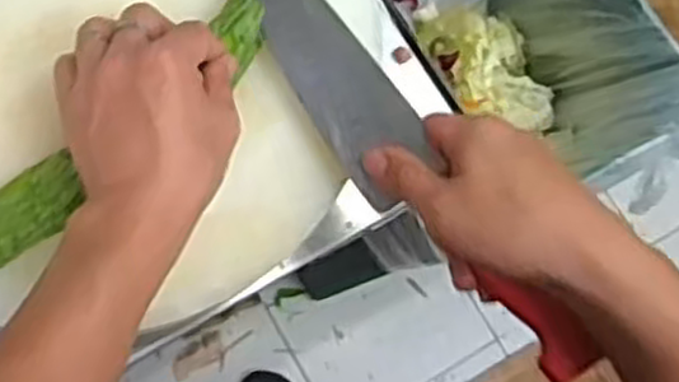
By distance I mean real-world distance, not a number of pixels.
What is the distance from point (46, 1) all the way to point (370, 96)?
20.5cm

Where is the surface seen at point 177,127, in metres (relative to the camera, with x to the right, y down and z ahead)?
(-0.079, -0.031, 0.439)

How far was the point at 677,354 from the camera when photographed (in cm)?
44.0

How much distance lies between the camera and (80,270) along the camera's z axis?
16.29 inches

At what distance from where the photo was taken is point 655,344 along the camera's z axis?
0.44m

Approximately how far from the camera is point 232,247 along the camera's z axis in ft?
1.72

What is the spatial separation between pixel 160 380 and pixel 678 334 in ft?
3.71

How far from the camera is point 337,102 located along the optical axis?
1.765 ft

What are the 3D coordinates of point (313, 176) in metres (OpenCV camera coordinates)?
(-0.016, -0.009, 0.534)

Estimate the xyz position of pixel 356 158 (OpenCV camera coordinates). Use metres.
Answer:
(0.008, -0.019, 0.533)

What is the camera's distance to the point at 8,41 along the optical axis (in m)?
0.52

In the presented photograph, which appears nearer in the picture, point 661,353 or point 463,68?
point 661,353

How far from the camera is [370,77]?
0.54 meters

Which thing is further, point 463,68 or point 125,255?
point 463,68

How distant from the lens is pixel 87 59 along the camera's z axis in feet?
1.52

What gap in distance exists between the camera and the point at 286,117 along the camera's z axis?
0.54m

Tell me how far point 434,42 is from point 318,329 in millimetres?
569

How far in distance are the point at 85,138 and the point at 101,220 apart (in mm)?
49

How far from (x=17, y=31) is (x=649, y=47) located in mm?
728

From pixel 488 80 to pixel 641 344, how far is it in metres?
0.76
